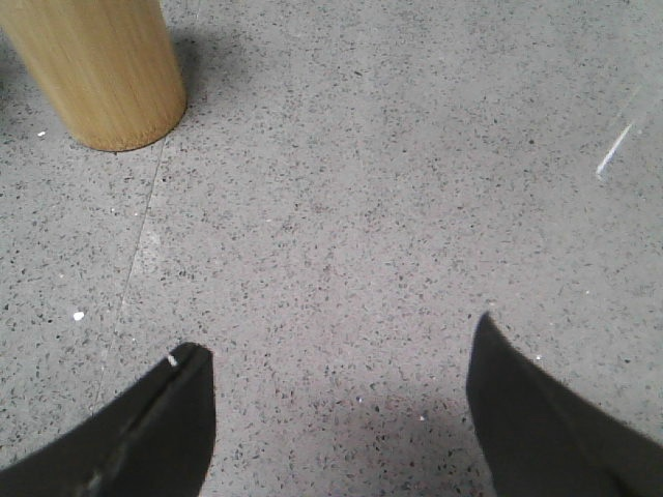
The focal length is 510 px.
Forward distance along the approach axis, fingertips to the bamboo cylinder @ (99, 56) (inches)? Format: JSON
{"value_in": 7.0}
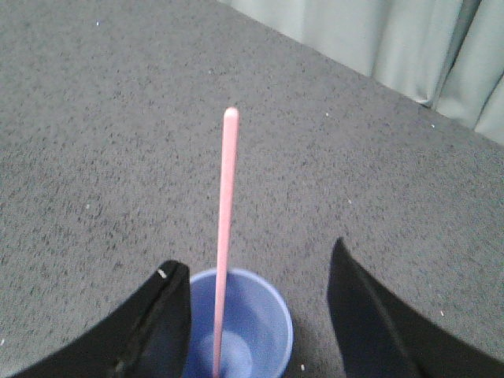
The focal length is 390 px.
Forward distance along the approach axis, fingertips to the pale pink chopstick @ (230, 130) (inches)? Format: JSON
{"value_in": 2.2}
